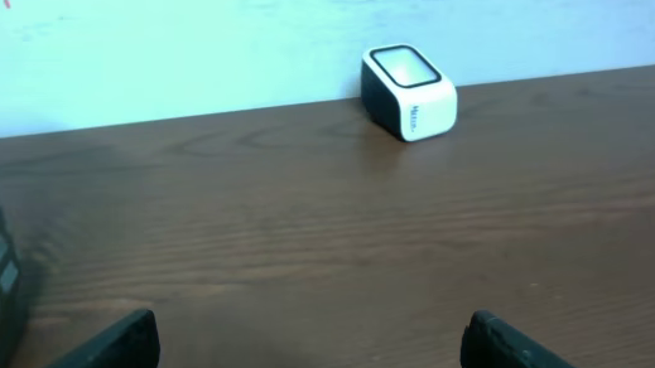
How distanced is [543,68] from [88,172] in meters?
0.714

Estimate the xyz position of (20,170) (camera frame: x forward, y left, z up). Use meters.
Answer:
(0.468, 0.366, 0.016)

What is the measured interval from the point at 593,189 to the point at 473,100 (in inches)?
9.79

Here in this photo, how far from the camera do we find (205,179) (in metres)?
0.453

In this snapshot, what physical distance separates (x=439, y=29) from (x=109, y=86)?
1.590 ft

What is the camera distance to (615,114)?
592mm

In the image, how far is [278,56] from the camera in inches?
22.99

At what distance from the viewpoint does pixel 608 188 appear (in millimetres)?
439

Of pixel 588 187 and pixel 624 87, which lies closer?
pixel 588 187

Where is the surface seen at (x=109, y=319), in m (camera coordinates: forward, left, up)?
(0.295, 0.163, -0.101)

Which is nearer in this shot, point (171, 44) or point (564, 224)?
point (564, 224)

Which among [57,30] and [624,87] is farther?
[624,87]

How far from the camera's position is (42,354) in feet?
0.885

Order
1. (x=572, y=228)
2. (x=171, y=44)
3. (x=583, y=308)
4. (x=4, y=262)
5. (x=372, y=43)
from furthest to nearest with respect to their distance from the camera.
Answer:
(x=372, y=43) → (x=171, y=44) → (x=572, y=228) → (x=583, y=308) → (x=4, y=262)

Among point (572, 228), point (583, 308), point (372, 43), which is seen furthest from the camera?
point (372, 43)

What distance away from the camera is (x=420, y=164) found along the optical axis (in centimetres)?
47.8

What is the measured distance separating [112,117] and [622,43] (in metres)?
0.842

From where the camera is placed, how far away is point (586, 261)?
1.142ft

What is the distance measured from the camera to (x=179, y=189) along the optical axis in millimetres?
436

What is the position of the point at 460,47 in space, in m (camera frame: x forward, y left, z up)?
(0.651, -0.206, 0.214)

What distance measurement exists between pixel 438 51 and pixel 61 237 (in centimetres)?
56.5

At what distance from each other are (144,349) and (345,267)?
259 mm

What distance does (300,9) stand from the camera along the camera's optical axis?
22.02 inches
